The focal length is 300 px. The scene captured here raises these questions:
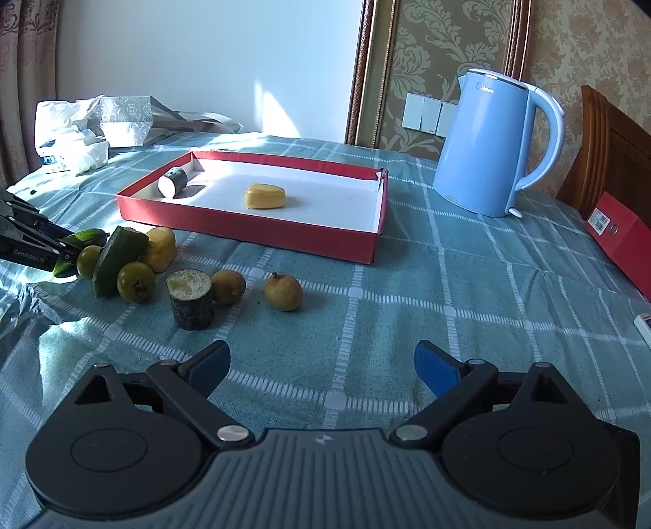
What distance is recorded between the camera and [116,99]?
496 mm

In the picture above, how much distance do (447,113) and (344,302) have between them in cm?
61.7

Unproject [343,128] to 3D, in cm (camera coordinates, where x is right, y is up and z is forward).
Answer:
(5.3, 38.3, 75.4)

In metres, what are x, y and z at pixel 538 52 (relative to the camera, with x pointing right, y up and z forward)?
(0.570, 0.581, 0.490)

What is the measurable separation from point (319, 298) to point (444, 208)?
28.5cm

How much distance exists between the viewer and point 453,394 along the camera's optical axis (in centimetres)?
7.0

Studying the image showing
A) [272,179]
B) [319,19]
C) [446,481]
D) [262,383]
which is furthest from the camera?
[319,19]

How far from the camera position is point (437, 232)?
371mm

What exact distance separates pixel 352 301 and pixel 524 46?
774 mm

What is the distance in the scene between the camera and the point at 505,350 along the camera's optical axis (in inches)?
8.80

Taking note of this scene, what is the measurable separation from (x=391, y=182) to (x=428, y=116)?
0.307m

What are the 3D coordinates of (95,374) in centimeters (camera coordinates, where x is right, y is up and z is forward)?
(-6.9, -3.1, 6.9)

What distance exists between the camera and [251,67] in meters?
0.697

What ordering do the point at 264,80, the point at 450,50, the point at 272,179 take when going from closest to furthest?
the point at 272,179, the point at 450,50, the point at 264,80

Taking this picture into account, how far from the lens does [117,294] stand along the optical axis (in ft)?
0.747

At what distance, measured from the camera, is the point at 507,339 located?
0.233 metres

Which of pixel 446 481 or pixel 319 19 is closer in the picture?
pixel 446 481

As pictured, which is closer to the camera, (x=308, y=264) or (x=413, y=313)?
(x=413, y=313)

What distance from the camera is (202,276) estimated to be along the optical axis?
0.214 meters

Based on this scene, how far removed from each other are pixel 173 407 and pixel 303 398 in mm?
128

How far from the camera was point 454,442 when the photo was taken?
5.0 centimetres

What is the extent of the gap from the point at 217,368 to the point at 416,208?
0.378 m

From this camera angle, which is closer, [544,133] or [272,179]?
[272,179]
